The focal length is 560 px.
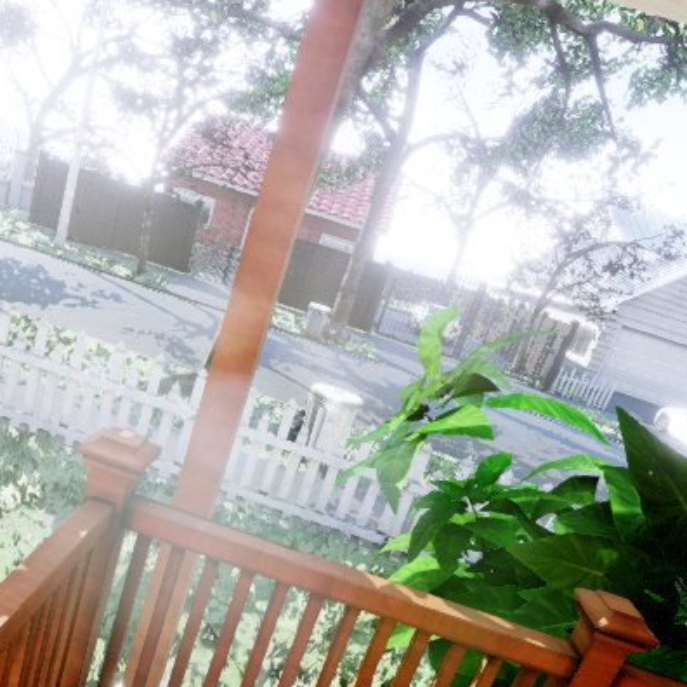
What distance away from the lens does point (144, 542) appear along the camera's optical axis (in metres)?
1.38

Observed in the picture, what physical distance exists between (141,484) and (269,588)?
167cm

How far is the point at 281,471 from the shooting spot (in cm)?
632

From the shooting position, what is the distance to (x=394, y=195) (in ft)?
89.5

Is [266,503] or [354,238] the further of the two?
[354,238]

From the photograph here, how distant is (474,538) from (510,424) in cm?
1122

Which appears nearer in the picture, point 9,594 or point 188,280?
point 9,594

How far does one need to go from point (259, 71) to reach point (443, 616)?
50.3 m

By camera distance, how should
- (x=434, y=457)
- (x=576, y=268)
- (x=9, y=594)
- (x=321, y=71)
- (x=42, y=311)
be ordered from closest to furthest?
(x=9, y=594), (x=321, y=71), (x=434, y=457), (x=42, y=311), (x=576, y=268)

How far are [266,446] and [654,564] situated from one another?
5.58m

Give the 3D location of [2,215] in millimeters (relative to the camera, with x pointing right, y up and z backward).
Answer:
(-12877, 4770, -19988)

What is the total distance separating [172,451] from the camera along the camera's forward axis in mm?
5815

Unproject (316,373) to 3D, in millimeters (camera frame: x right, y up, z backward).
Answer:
(-651, -706, -12230)

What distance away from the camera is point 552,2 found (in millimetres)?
9464

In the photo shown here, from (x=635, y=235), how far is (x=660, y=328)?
408 inches

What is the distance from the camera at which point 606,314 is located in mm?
22531

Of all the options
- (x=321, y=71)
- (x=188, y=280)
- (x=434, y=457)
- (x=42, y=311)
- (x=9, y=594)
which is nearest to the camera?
(x=9, y=594)

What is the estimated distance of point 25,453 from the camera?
15.2 ft

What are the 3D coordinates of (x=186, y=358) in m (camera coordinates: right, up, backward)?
(-2.95, -0.29, -10.03)

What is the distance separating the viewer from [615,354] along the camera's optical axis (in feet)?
73.9

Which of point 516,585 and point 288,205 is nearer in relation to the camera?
point 288,205

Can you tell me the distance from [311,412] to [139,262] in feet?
40.9

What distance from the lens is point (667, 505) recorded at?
1.69m
